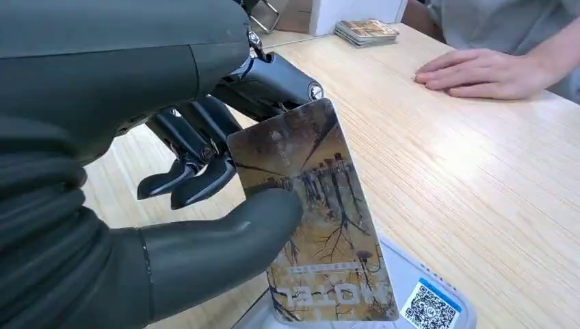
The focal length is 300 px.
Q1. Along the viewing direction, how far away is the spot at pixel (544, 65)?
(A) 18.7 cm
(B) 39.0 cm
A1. (B)

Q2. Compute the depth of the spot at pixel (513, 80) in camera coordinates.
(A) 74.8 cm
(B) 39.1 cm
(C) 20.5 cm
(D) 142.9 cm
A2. (B)

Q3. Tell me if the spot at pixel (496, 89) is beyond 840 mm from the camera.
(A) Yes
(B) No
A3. (B)

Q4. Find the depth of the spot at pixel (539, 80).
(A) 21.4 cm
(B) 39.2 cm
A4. (B)

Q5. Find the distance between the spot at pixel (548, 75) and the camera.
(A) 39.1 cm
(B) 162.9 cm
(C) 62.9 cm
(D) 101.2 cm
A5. (A)

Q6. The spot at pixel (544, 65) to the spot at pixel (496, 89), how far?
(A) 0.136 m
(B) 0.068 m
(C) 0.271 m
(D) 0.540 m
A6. (B)

